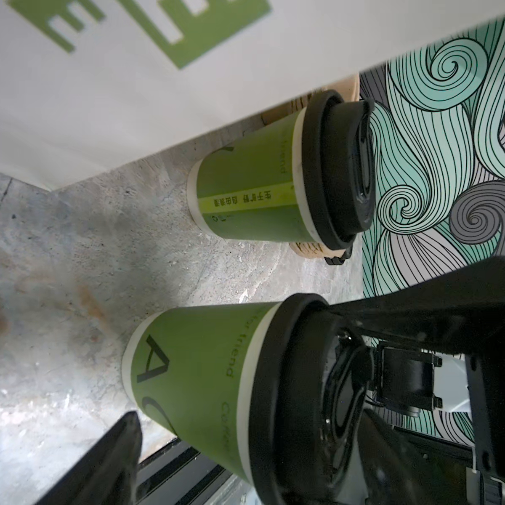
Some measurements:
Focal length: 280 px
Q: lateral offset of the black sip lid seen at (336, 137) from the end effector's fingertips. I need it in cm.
4.6 centimeters to the right, roughly.
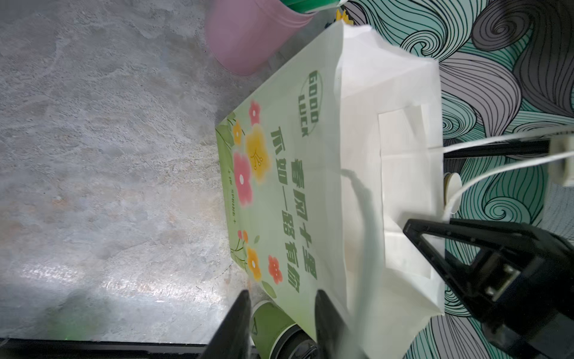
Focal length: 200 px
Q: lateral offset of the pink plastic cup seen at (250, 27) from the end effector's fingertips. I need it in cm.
3.6 centimeters to the left, roughly.
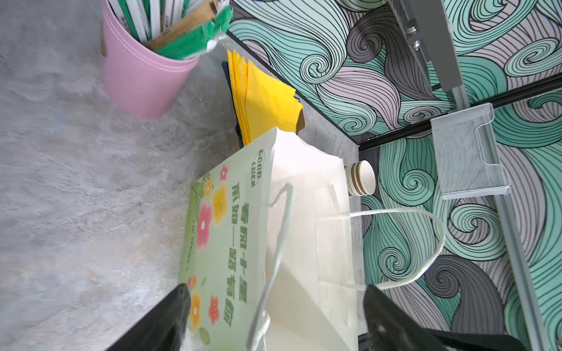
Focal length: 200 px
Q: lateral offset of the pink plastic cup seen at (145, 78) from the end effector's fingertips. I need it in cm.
17.2 centimeters to the left, roughly.
